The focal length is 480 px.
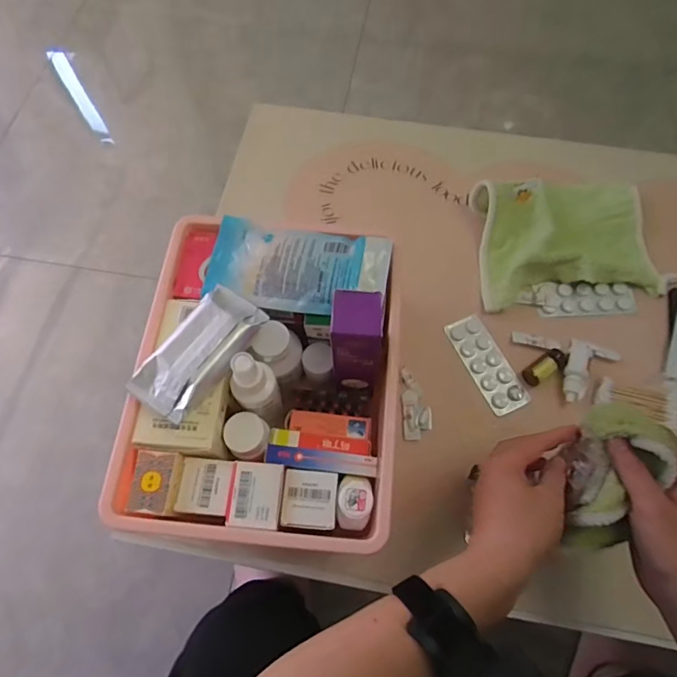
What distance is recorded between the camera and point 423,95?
47.09 inches

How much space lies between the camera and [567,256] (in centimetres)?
56.1

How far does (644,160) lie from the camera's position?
58.6cm

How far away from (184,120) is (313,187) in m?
0.758

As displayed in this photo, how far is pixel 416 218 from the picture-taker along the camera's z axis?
0.638 metres

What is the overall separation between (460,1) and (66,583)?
1.709 m

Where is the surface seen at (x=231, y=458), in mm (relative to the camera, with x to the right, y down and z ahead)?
(-98, 110, 439)

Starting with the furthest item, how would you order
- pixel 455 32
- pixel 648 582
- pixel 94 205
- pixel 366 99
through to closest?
pixel 455 32
pixel 366 99
pixel 94 205
pixel 648 582

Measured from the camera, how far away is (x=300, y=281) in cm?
46.4

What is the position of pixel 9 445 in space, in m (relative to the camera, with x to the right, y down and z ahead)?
(-0.587, 0.191, 0.856)

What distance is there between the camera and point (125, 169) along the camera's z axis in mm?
1134

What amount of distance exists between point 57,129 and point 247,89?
0.496 metres

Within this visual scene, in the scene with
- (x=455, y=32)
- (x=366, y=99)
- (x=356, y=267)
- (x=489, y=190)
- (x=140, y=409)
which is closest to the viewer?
(x=140, y=409)

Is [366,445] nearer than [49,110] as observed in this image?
Yes

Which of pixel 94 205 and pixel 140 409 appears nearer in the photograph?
pixel 140 409

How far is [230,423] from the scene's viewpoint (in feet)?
1.445

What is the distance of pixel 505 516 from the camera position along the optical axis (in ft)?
1.117

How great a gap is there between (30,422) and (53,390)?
0.215 feet

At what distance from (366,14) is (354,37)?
10.2cm

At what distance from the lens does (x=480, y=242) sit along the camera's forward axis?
0.604m

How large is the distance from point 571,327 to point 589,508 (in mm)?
259

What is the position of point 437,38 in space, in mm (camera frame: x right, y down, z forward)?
(312, -944, 1509)
